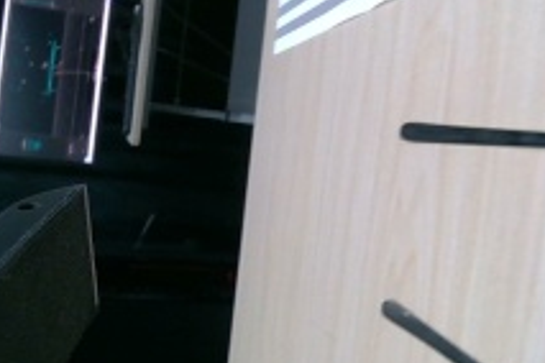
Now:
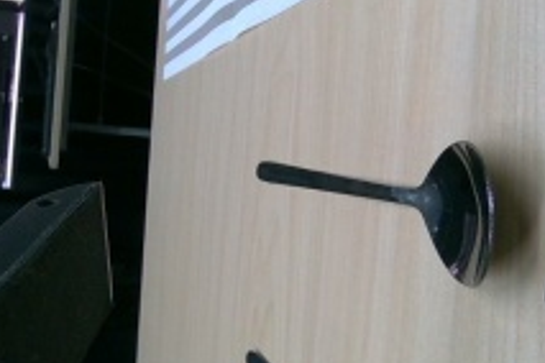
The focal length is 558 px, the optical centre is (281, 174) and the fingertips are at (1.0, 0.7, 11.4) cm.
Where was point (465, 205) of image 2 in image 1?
out of view
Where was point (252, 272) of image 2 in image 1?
[388, 227]
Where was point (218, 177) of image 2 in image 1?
[346, 141]
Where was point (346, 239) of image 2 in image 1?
[512, 188]
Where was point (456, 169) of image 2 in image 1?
out of view
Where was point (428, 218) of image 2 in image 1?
out of view
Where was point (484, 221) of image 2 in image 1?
out of view
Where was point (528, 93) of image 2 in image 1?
out of view
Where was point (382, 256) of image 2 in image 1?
out of view
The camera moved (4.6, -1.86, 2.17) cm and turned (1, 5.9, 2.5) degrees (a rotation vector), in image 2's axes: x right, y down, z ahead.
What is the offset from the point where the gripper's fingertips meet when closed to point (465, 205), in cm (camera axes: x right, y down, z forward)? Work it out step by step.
In image 1: out of view, so can't triangulate
Depth ≈ 13.8 cm
Right of the camera = (x − centre x) × depth / focal length = (465 − 281) × 13.8 / 558 = 4.6 cm
Down from the camera = (y − centre y) × depth / focal length = (205 − 174) × 13.8 / 558 = 0.8 cm
Offset = (right, down, depth) − fingertips = (4.6, 0.8, 13.8) − (1.0, 0.7, 11.4) = (3.6, 0.1, 2.4) cm
Between the fingers? no
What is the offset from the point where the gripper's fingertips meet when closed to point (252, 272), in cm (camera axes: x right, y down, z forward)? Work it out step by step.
In image 1: (388, 227)
Lens distortion: small
Without the rotation = (388, 227) rotated by (-1, -5.9, -2.5) degrees = (332, 233)
Shift in x = 332 − 252 = 80 px
Pixels from centre = 332 − 281 = 51 px
Depth = (focal length × move right − pixels from centre × move ahead) / shift = (558 × 4.6 − 51 × 2.17) / 80 = (2566.8 − 110.67) / 80 = 2456.13 / 80 = 30.7 cm
Right of the camera = (x − centre x) × depth / focal length = (252 − 281) × 30.7 / 558 = -1.6 cm
Down from the camera = (y − centre y) × depth / focal length = (272 − 174) × 30.7 / 558 = 5.4 cm
Offset = (right, down, depth) − fingertips = (-1.6, 5.4, 30.7) − (1.0, 0.7, 11.4) = (-2.6, 4.7, 19.3) cm
Between the fingers? no
